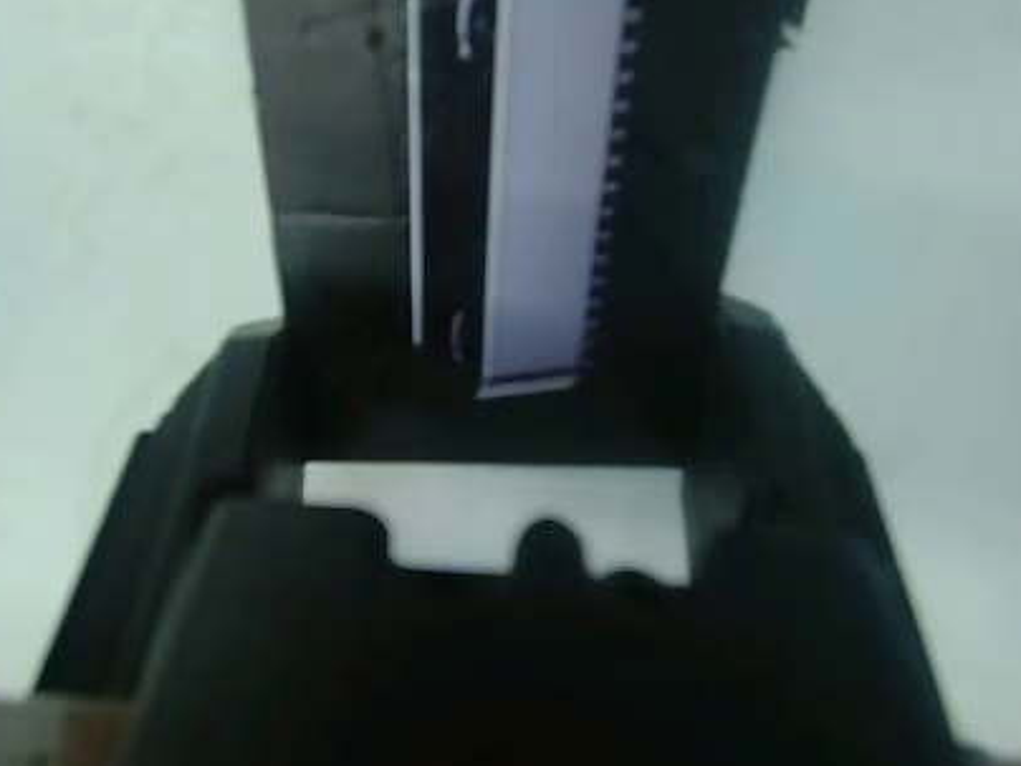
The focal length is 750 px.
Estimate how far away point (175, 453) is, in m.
0.078
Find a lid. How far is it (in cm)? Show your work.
Pixel: (534, 72)
Edge pixels: (256, 83), (764, 83)
Size in the image = 764 − 256 = 508 px
Actual size ≈ 5.5 cm
Distance = focal length × actual size / size in the image = 750 × 5.5 / 508 = 8.1 cm
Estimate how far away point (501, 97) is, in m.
0.081
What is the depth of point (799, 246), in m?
0.146
